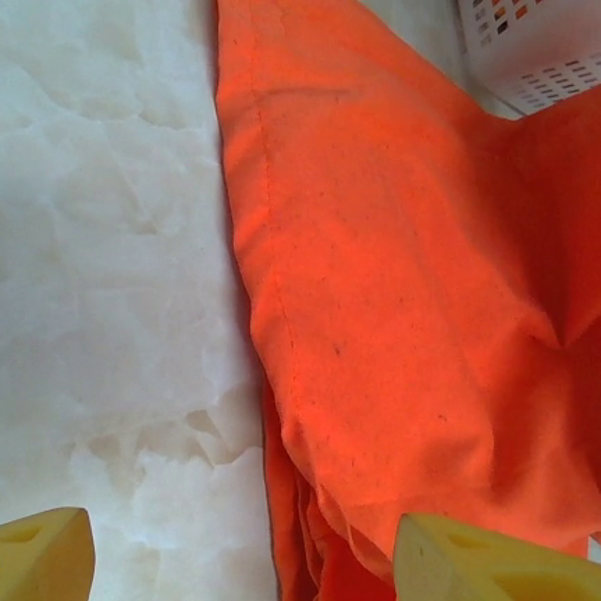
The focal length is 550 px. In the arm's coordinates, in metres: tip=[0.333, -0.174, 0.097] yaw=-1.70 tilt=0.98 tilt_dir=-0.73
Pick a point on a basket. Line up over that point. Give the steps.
Basket: pixel (555, 56)
Going straight down, the gripper lands at: (55, 524)
Offset right in the image ≈ 0.261 m
Offset up in the image ≈ 0.278 m
Image right, in the arm's axes = (cos(yaw), sin(yaw)) = (cos(-1.70), sin(-1.70)) = (-0.129, -0.992)
Image up, in the arm's axes = (-sin(yaw), cos(yaw)) = (0.992, -0.129)
Move = offset right × image right + offset up × image up = 0.261 × (-0.129, -0.992) + 0.278 × (0.992, -0.129) = (0.242, -0.295) m
Goal = tip + move = (0.333, -0.174) + (0.242, -0.295) = (0.575, -0.469) m
Length of the move = √(0.242² + (-0.295)²) = 0.382 m
Lined up to begin with (within 0.02 m)? 0.382 ≥ 0.02, so no
